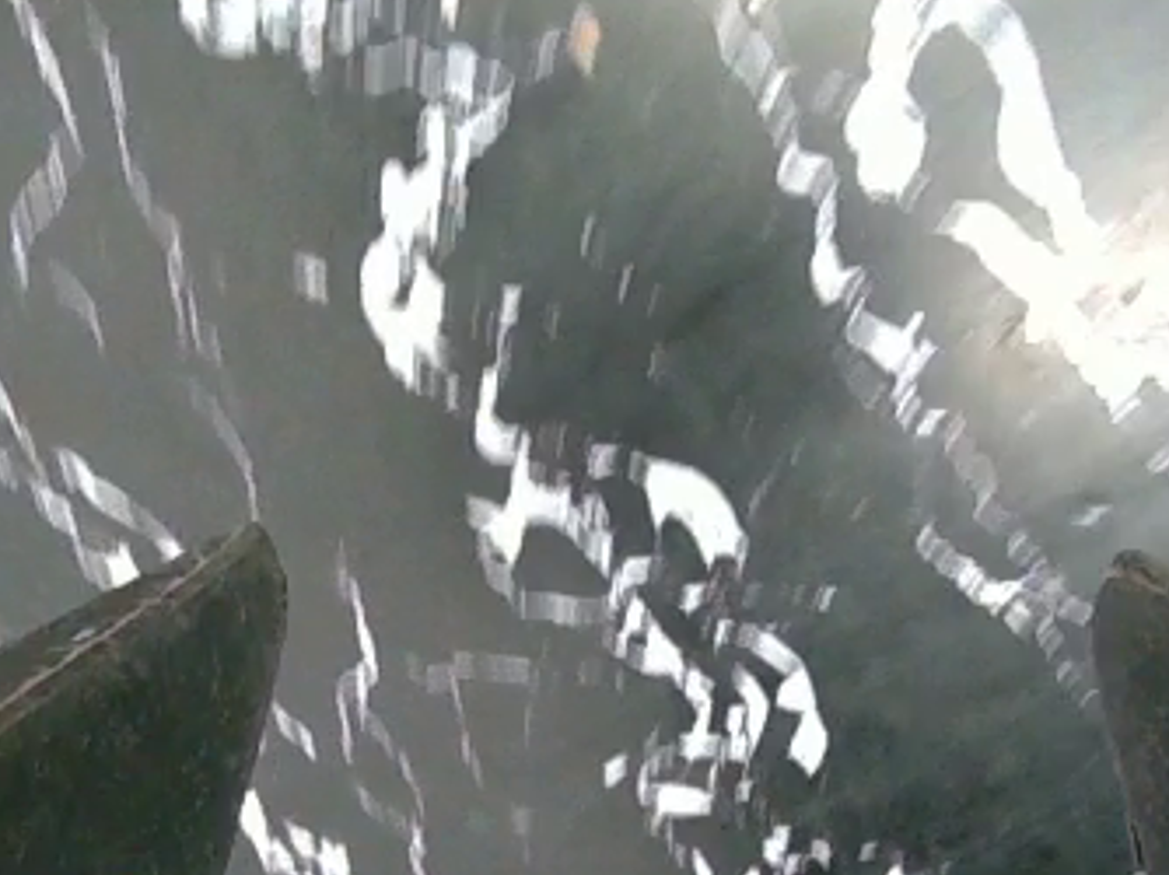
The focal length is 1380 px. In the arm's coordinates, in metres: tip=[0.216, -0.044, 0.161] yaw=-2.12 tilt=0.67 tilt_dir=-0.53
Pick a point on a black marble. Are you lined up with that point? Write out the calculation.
Black marble: at (313, 47)
Going straight down, the gripper lands at: (701, 361)
Gap right in the picture ≈ -0.078 m
Gap up in the picture ≈ 0.065 m
Picture right, in the arm's axes = (cos(yaw), sin(yaw)) = (cos(-2.12), sin(-2.12)) = (-0.522, -0.853)
Picture up, in the arm's axes = (-sin(yaw), cos(yaw)) = (0.853, -0.522)
Move = gap right × picture right + gap up × picture up = -0.078 × (-0.522, -0.853) + 0.065 × (0.853, -0.522) = (0.096, 0.033) m
New position = tip + move = (0.216, -0.044) + (0.096, 0.033) = (0.312, -0.011) m
Length of the move = √(0.096² + 0.033²) = 0.102 m
Lined up (within 0.02 m)? 0.102 ≥ 0.02, so no
